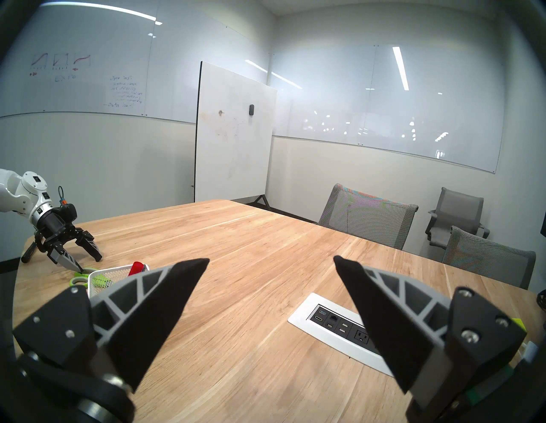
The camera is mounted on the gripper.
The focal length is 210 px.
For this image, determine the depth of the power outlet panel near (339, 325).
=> approximately 40.2 cm
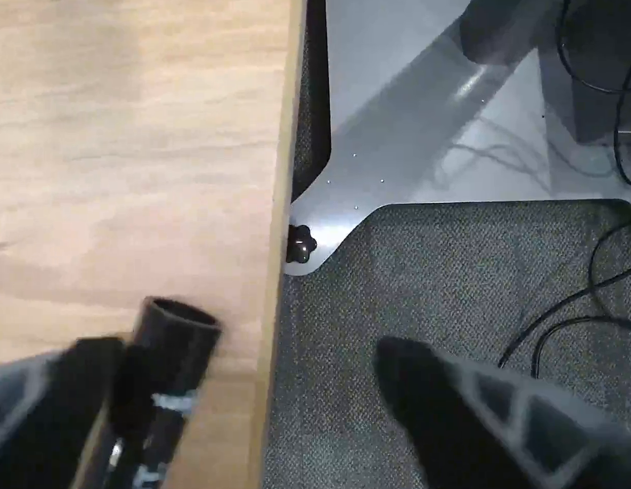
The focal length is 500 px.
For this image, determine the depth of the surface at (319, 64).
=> approximately 83.1 cm
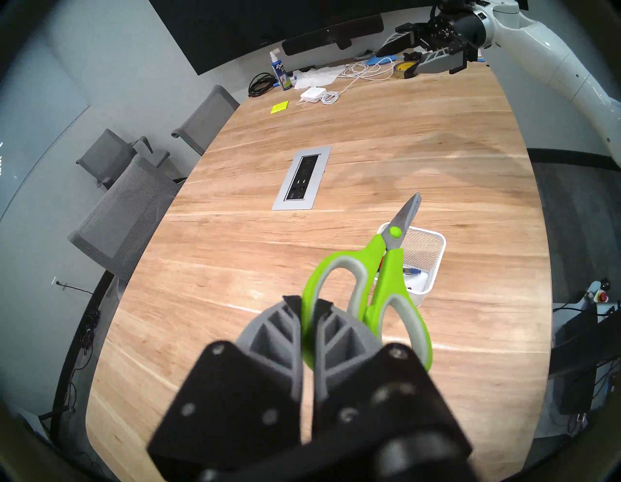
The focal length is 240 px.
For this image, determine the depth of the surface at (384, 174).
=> approximately 57.0 cm
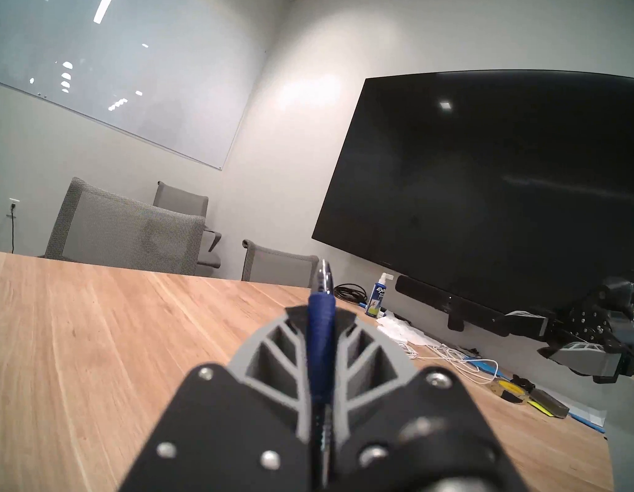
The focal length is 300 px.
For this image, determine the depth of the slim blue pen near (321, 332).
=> approximately 10.6 cm
